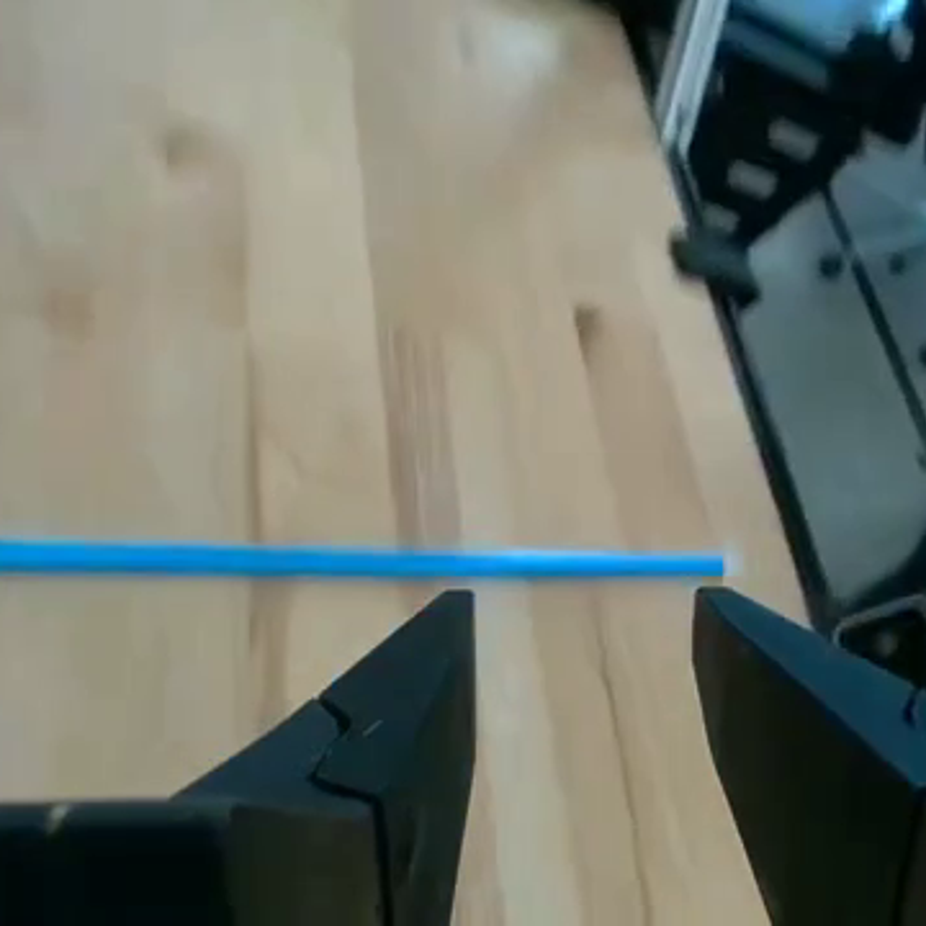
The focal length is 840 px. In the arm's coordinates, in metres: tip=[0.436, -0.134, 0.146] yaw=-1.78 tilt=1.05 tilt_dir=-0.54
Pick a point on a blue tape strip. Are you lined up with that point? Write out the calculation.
Blue tape strip: at (330, 559)
Going straight down, the gripper lands at: (269, 830)
Error right in the picture ~ 0.005 m
Error up in the picture ~ 0.077 m
Picture right, in the arm's axes = (cos(yaw), sin(yaw)) = (cos(-1.78), sin(-1.78)) = (-0.208, -0.978)
Picture up, in the arm's axes = (-sin(yaw), cos(yaw)) = (0.978, -0.208)
Move = error right * picture right + error up * picture up = 0.005 * (-0.208, -0.978) + 0.077 * (0.978, -0.208) = (0.074, -0.021) m
Target = tip + move = (0.436, -0.134) + (0.074, -0.021) = (0.510, -0.155) m
Length of the move = sqrt(0.074**2 + (-0.021)**2) = 0.077 m
Lined up (within 0.02 m)? 0.077 >= 0.02, so no
